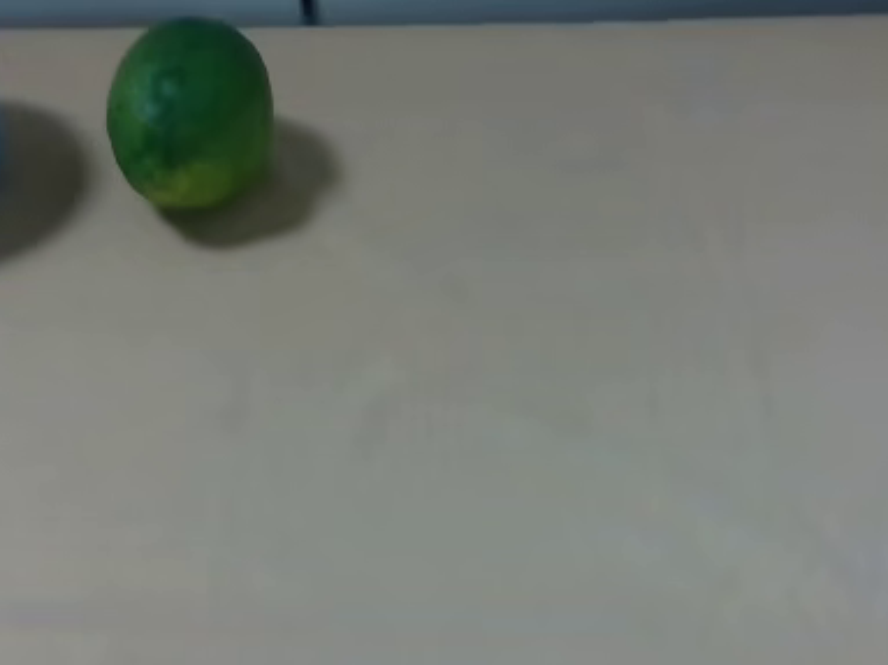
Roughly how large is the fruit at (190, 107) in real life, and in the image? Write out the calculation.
True span: about 7.3 cm
Edge pixels: (190, 19), (190, 207)
Apparent span = 207 - 19 = 188 px
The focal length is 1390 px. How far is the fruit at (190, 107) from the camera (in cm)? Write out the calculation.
Depth = focal length * true span / apparent span = 1390 * 7.3 / 188 = 54.0 cm
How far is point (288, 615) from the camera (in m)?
0.442
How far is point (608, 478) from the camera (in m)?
0.476
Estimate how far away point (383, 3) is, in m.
0.667
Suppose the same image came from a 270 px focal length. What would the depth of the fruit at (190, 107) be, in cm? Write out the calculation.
Depth = focal length * true span / apparent span = 270 * 7.3 / 188 = 10.5 cm
